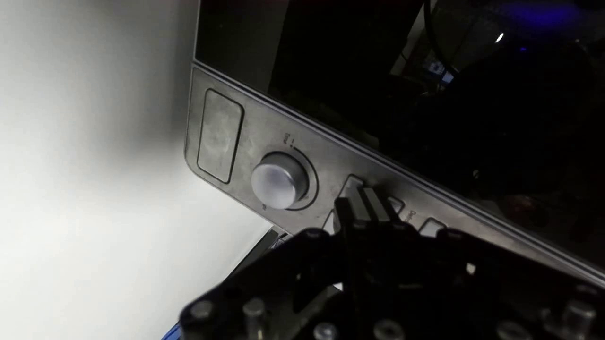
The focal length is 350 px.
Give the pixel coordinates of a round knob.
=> x=279, y=181
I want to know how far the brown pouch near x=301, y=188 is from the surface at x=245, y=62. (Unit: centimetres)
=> I don't see the brown pouch anywhere in the frame.
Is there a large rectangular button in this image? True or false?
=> true
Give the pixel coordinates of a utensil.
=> I don't see any utensil in this image.
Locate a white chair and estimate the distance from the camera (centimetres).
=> I can't tell, because I don't see any white chair.
